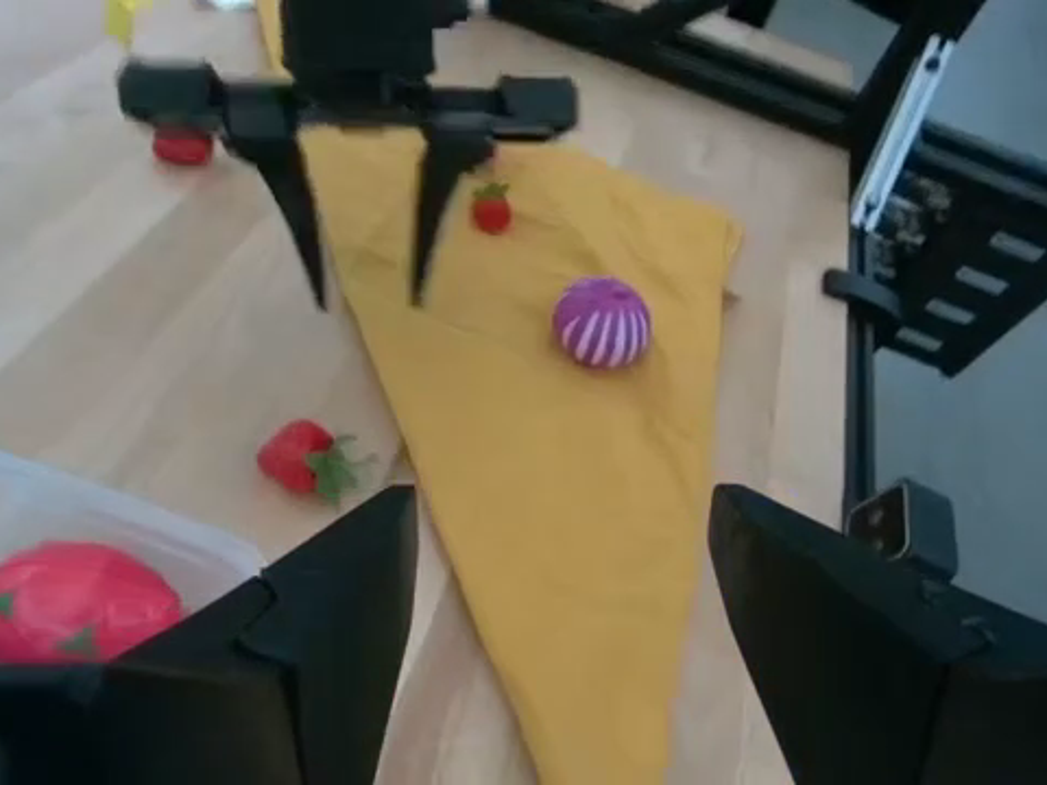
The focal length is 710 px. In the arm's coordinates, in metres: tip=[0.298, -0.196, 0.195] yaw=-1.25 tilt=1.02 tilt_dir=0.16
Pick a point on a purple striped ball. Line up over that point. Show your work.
Purple striped ball: at (600, 323)
Going straight down, the gripper lands at: (402, 761)
Error right in the picture ≈ 0.083 m
Error up in the picture ≈ 0.209 m
Picture right, in the arm's axes = (cos(yaw), sin(yaw)) = (cos(-1.25), sin(-1.25)) = (0.315, -0.949)
Picture up, in the arm's axes = (-sin(yaw), cos(yaw)) = (0.949, 0.315)
Move = error right × picture right + error up × picture up = 0.083 × (0.315, -0.949) + 0.209 × (0.949, 0.315) = (0.224, -0.013) m
New position = tip + move = (0.298, -0.196) + (0.224, -0.013) = (0.522, -0.209) m
Length of the move = √(0.224² + (-0.013)²) = 0.224 m
Already lined up (within 0.02 m)? 0.224 ≥ 0.02, so no
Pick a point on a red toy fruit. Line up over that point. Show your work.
Red toy fruit: at (73, 600)
Going straight down, the gripper lands at: (402, 761)
Error right in the picture ≈ -0.119 m
Error up in the picture ≈ 0.036 m
Picture right, in the arm's axes = (cos(yaw), sin(yaw)) = (cos(-1.25), sin(-1.25)) = (0.315, -0.949)
Picture up, in the arm's axes = (-sin(yaw), cos(yaw)) = (0.949, 0.315)
Move = error right × picture right + error up × picture up = -0.119 × (0.315, -0.949) + 0.036 × (0.949, 0.315) = (-0.003, 0.124) m
New position = tip + move = (0.298, -0.196) + (-0.003, 0.124) = (0.295, -0.072) m
Length of the move = √((-0.003)² + 0.124²) = 0.124 m
Already lined up (within 0.02 m)? 0.124 ≥ 0.02, so no
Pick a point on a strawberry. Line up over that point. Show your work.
Strawberry: at (299, 459)
Going straight down, the gripper lands at: (402, 761)
Error right in the picture ≈ -0.057 m
Error up in the picture ≈ 0.114 m
Picture right, in the arm's axes = (cos(yaw), sin(yaw)) = (cos(-1.25), sin(-1.25)) = (0.315, -0.949)
Picture up, in the arm's axes = (-sin(yaw), cos(yaw)) = (0.949, 0.315)
Move = error right × picture right + error up × picture up = -0.057 × (0.315, -0.949) + 0.114 × (0.949, 0.315) = (0.090, 0.090) m
New position = tip + move = (0.298, -0.196) + (0.090, 0.090) = (0.388, -0.106) m
Length of the move = √(0.090² + 0.090²) = 0.127 m
Already lined up (within 0.02 m)? 0.127 ≥ 0.02, so no
